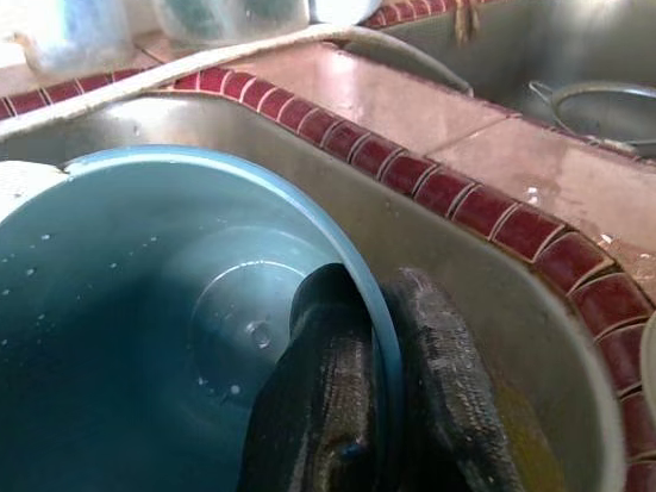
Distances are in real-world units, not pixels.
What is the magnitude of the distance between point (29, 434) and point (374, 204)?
0.157 meters

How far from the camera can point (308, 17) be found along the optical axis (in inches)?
13.30

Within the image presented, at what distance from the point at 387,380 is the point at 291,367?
14mm

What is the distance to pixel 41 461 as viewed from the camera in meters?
0.105

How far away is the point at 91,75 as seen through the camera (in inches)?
11.87

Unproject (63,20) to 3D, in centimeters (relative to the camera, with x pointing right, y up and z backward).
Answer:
(-15.5, 13.2, -28.3)

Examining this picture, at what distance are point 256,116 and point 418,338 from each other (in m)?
0.231

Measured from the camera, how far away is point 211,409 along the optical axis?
138 millimetres

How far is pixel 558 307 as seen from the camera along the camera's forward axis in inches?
6.07

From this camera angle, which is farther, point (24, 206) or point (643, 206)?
point (643, 206)

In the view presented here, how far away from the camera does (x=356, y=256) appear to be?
0.072 meters

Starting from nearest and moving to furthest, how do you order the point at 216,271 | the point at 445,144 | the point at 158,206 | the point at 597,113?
the point at 158,206
the point at 216,271
the point at 445,144
the point at 597,113

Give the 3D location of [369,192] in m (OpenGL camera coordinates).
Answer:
(0.019, 0.024, -0.220)

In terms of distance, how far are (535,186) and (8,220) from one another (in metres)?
0.173

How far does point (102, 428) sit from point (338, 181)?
0.500 feet

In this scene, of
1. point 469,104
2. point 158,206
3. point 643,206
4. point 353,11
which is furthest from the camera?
point 353,11

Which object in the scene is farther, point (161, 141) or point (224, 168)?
point (161, 141)

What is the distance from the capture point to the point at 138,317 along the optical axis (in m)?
0.133

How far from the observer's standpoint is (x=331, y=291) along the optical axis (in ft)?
0.248

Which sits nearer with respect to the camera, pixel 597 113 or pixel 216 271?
pixel 216 271

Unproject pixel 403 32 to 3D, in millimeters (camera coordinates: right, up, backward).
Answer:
(66, 187, -420)

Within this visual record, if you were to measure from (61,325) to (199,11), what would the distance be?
0.777ft

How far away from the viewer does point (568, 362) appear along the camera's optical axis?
14.7 centimetres
